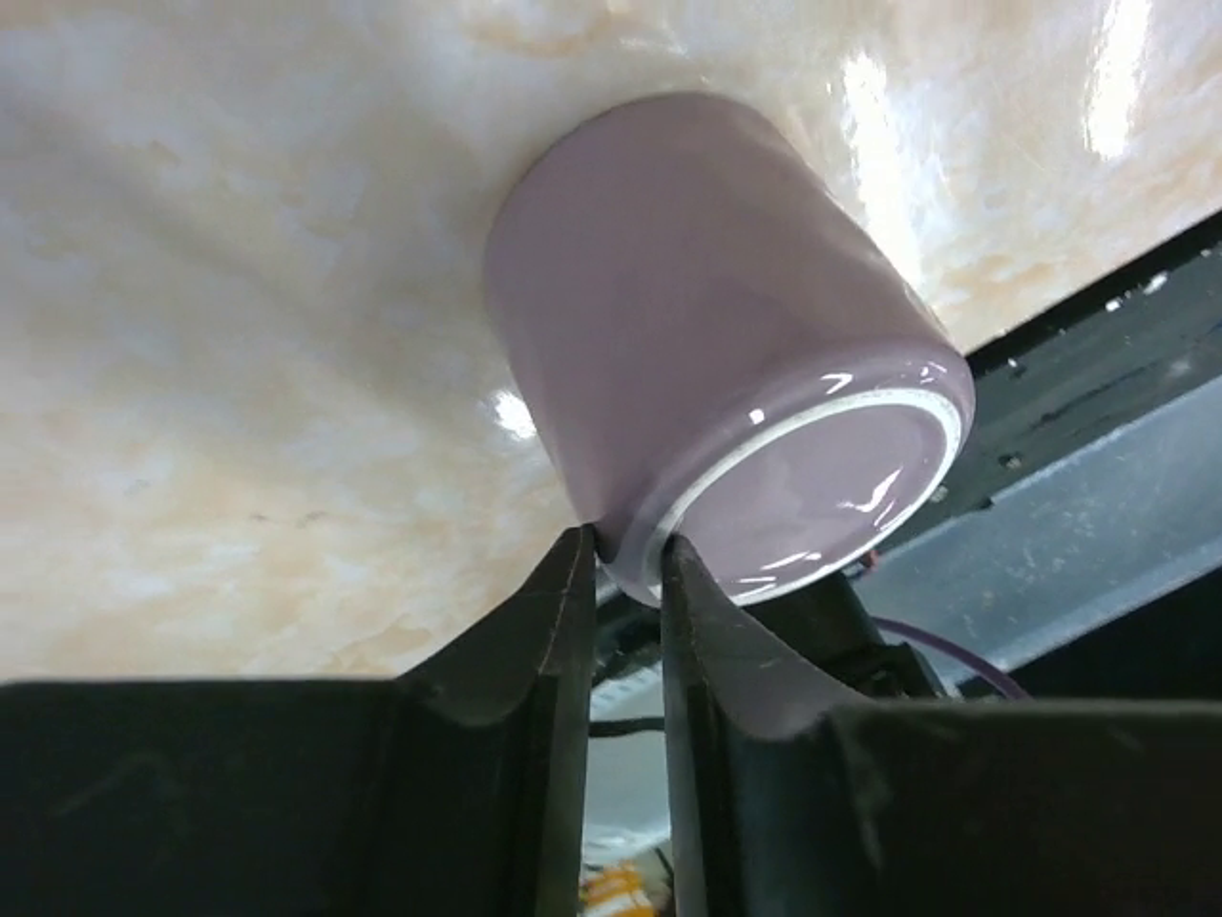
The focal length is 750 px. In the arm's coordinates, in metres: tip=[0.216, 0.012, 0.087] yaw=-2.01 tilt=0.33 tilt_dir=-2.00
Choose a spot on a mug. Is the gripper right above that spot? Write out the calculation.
Mug: at (739, 383)
Spot straight below the gripper: (528, 314)
Offset right in the picture ≈ 0.021 m
Offset up in the picture ≈ 0.041 m (measured in the arm's xy plane; from this camera angle, the point appears below the landing spot)
Picture right, in the arm's axes = (cos(yaw), sin(yaw)) = (cos(-2.01), sin(-2.01)) = (-0.425, -0.905)
Picture up, in the arm's axes = (-sin(yaw), cos(yaw)) = (0.905, -0.425)
Move = offset right × picture right + offset up × picture up = 0.021 × (-0.425, -0.905) + 0.041 × (0.905, -0.425) = (0.028, -0.036) m
Target = tip + move = (0.216, 0.012) + (0.028, -0.036) = (0.244, -0.024) m
Length of the move = √(0.028² + (-0.036)²) = 0.046 m
Lined up (within 0.02 m)? 0.046 ≥ 0.02, so no
